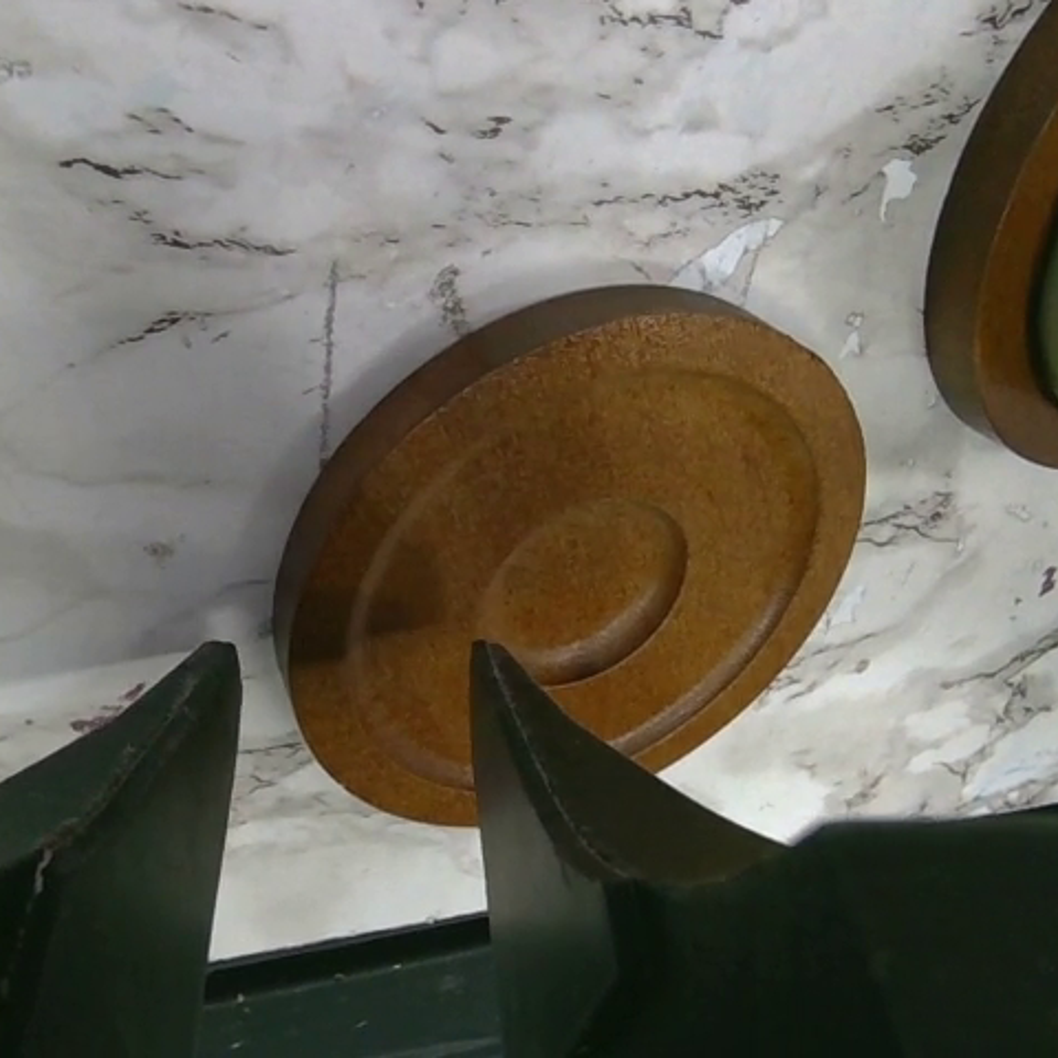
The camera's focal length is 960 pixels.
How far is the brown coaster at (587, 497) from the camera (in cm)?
16.9
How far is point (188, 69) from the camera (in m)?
0.109
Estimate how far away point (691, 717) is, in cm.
19.5
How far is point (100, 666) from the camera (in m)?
0.153
